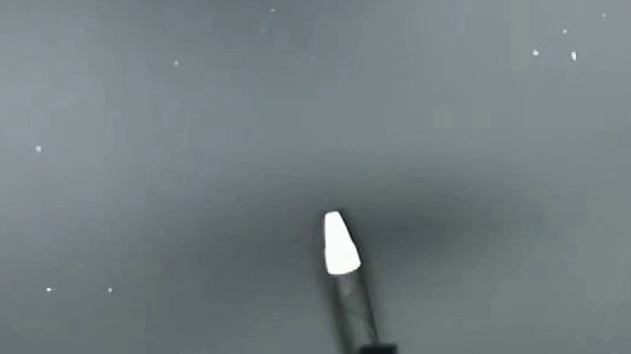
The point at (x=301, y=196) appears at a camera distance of 0.29 m.
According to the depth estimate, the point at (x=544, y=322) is 0.30 m from the camera.
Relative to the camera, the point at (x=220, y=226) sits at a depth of 0.29 m.
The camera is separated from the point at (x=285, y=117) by 0.29 m.
